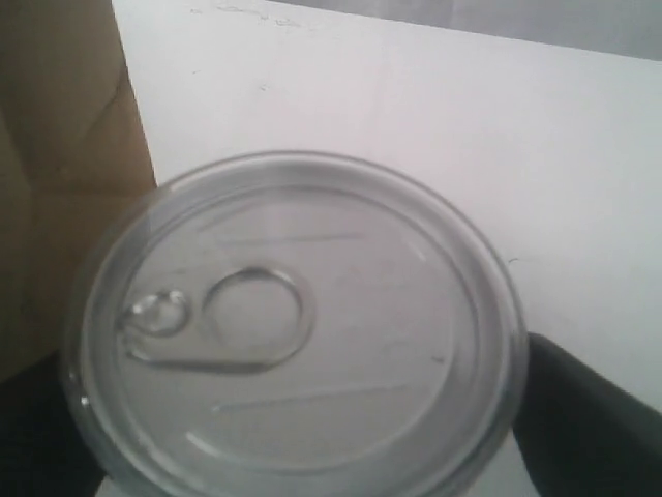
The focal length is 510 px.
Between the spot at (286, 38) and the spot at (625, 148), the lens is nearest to the spot at (625, 148).
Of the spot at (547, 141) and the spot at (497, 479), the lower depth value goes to the spot at (497, 479).
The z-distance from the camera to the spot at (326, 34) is 39.7 centimetres.
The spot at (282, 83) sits 34.6 centimetres from the camera.
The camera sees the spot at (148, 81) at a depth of 33.9 centimetres.
